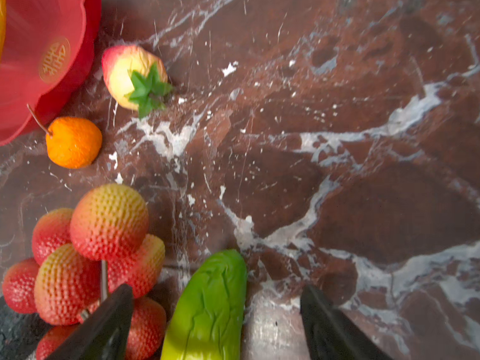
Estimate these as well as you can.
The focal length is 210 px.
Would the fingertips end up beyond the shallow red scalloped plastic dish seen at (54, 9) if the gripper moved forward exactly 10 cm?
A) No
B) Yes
A

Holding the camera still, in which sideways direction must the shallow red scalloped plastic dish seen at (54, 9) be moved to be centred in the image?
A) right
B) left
A

